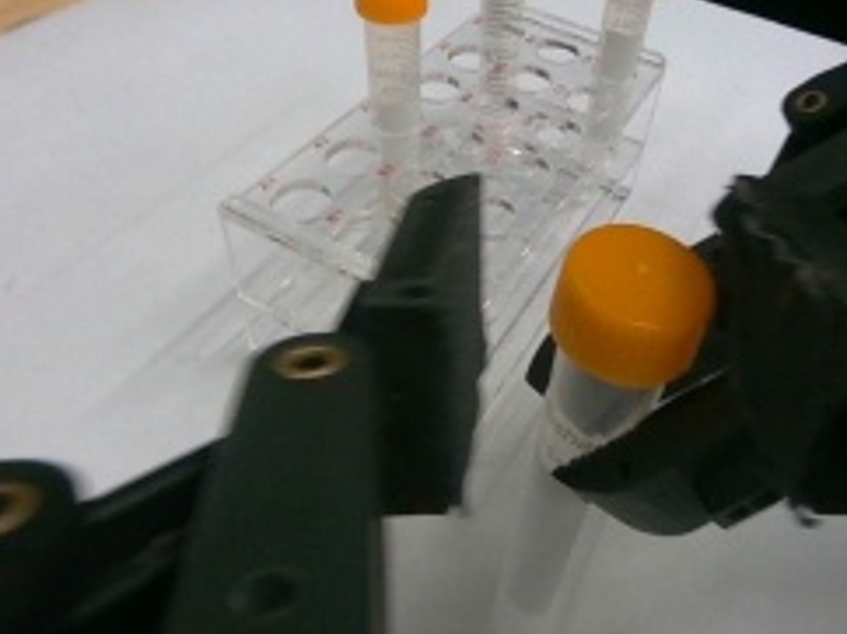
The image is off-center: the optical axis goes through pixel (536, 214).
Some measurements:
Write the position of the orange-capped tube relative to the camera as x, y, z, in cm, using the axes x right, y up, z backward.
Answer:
-4.2, 5.1, -22.0
